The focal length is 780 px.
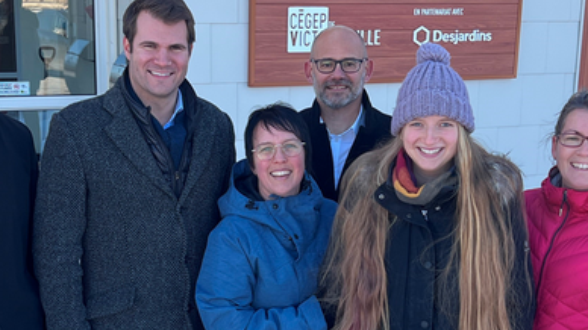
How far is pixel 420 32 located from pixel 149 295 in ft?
9.50

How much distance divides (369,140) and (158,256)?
869 mm

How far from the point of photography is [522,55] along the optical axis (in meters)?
4.90

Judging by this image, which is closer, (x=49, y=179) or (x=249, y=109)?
(x=49, y=179)

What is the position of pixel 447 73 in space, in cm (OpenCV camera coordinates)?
(36, -21, 187)

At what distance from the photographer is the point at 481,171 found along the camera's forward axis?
1.82 m

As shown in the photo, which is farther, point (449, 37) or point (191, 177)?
point (449, 37)

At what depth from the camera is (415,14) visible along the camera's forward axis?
4474mm

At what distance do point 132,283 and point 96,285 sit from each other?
0.10 metres

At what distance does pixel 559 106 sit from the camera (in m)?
4.99

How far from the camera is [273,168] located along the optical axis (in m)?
1.96

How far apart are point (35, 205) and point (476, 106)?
10.8ft

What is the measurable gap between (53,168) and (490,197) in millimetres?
1088

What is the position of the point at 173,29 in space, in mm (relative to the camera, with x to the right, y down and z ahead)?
(-318, -357, 2072)

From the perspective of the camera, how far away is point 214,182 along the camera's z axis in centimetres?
216

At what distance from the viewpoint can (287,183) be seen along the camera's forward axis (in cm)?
197

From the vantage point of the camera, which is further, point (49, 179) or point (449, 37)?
point (449, 37)

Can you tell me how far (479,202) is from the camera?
178 cm

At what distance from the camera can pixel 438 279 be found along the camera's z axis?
1762mm

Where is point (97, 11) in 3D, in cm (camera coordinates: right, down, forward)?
(-112, -87, 445)

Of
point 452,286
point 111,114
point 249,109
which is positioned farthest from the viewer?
point 249,109

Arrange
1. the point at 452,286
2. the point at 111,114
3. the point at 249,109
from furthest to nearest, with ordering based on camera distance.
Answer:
1. the point at 249,109
2. the point at 111,114
3. the point at 452,286

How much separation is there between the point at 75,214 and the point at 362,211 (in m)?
0.74
